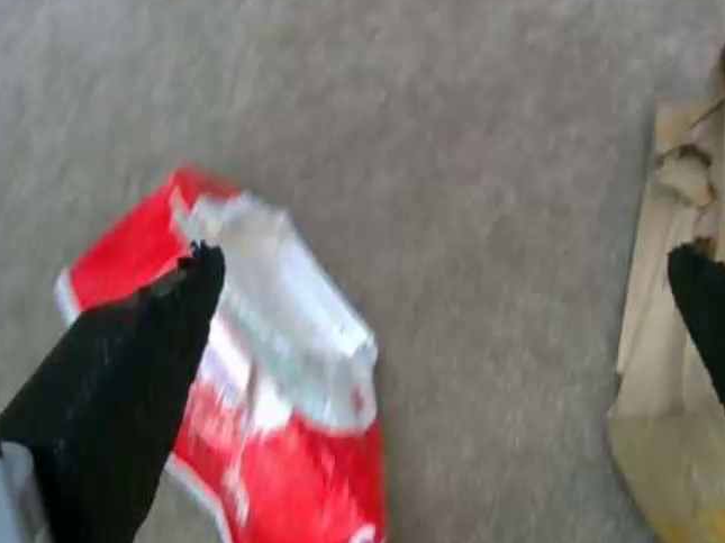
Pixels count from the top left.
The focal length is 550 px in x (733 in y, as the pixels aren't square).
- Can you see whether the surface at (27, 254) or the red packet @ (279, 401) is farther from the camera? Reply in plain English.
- Checking the surface at (27, 254) against the red packet @ (279, 401), the farther from the camera turns out to be the surface at (27, 254).
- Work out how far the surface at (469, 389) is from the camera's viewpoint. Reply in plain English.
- In camera coordinates, the surface at (469, 389) has a depth of 24.5 centimetres.
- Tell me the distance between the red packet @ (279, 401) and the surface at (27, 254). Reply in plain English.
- The segment joining the red packet @ (279, 401) and the surface at (27, 254) has a length of 14.0 centimetres.
